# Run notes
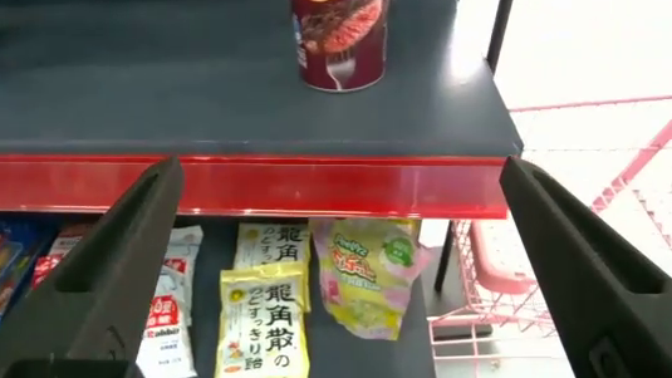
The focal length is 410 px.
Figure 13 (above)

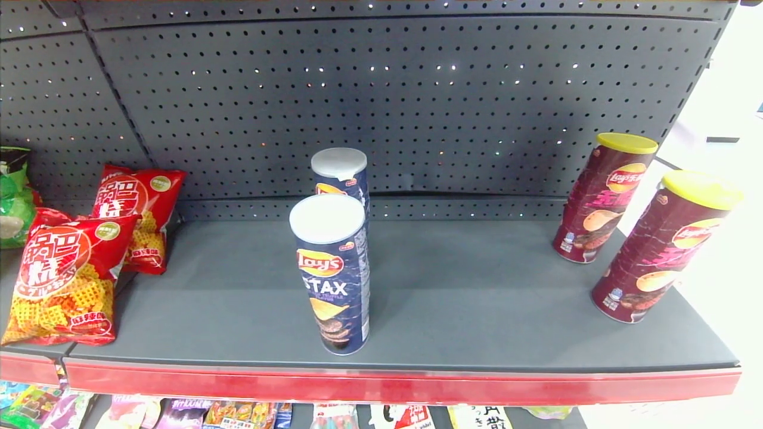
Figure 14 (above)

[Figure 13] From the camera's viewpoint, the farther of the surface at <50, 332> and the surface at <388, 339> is the surface at <388, 339>.
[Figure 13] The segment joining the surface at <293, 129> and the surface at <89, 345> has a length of 24.4 centimetres.
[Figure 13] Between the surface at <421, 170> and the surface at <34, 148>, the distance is 27.8 centimetres.
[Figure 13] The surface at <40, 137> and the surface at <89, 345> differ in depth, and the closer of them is the surface at <89, 345>.
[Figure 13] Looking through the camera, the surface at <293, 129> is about 30.2 centimetres away.
